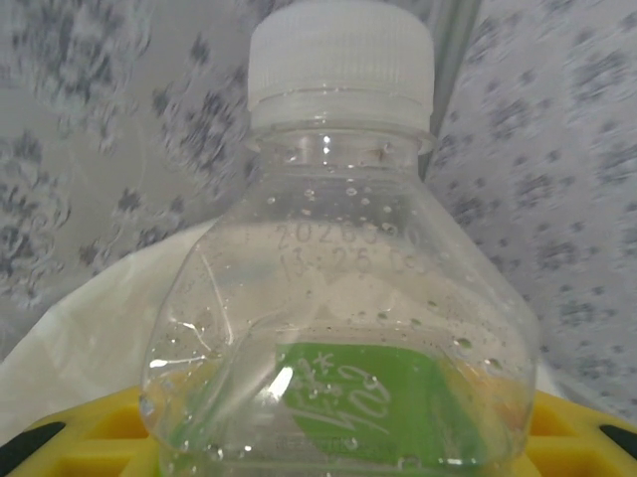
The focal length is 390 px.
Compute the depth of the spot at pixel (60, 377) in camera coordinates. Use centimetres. 19.7 cm
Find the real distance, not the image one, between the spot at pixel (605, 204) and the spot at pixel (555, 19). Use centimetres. 19.0 cm
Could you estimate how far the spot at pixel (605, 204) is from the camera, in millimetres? 402 mm
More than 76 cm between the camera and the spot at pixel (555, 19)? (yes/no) no
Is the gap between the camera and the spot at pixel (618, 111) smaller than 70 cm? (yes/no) yes
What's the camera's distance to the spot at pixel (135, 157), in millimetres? 198 mm
